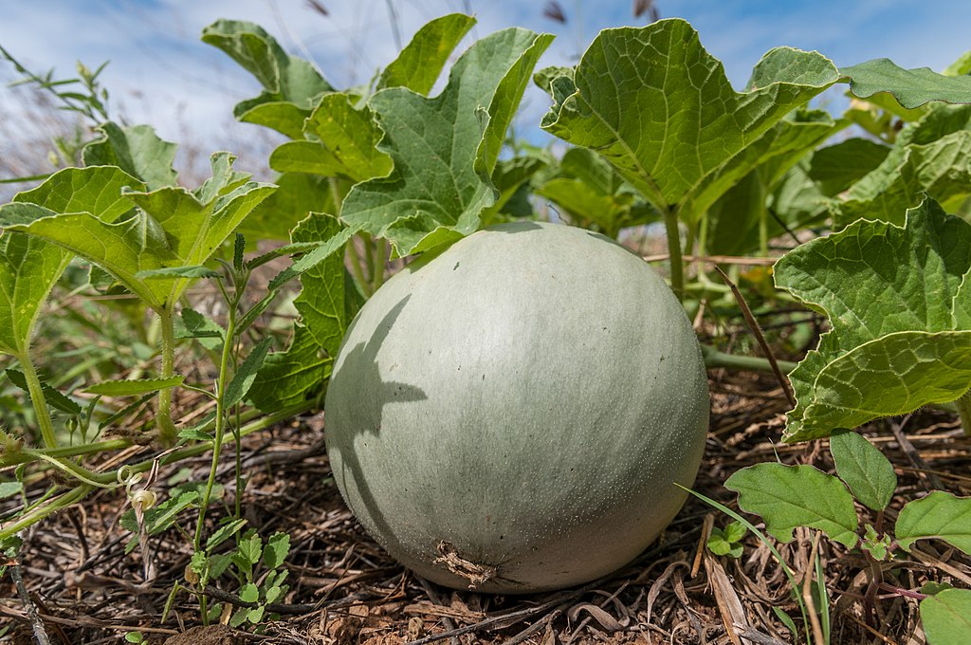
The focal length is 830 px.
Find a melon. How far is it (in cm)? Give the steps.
Position in the image: (517, 411)
Edge pixels: (345, 498), (688, 323)
Apparent span = sqrt((688 - 345)^2 + (498 - 323)^2) = 385 px
Physical span: about 20.1 cm
Distance from the camera = focal length * physical span / apparent span = 830 * 20.1 / 385 = 43.3 cm
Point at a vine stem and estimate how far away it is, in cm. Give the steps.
Position in the image: (218, 419)
Edge pixels: (204, 612), (236, 294)
Apparent span = sqrt((236 - 204)^2 + (612 - 294)^2) = 320 px
Physical span: about 16.7 cm
Distance from the camera = focal length * physical span / apparent span = 830 * 16.7 / 320 = 43.3 cm
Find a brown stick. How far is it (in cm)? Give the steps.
Position in the image: (759, 335)
Edge pixels: (717, 266), (795, 406)
Apparent span = sqrt((795 - 717)^2 + (406 - 266)^2) = 160 px
Physical span: about 10.0 cm
Distance from the camera = focal length * physical span / apparent span = 830 * 10.0 / 160 = 51.9 cm
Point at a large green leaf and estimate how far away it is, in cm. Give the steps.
Position in the image: (677, 110)
Edge pixels: (546, 116), (837, 78)
Apparent span = sqrt((837 - 546)^2 + (116 - 78)^2) = 293 px
Physical span: about 17.6 cm
Distance from the camera = focal length * physical span / apparent span = 830 * 17.6 / 293 = 49.9 cm
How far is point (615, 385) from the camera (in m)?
0.423
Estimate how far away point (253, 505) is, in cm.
58.5
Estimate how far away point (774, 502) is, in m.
0.400
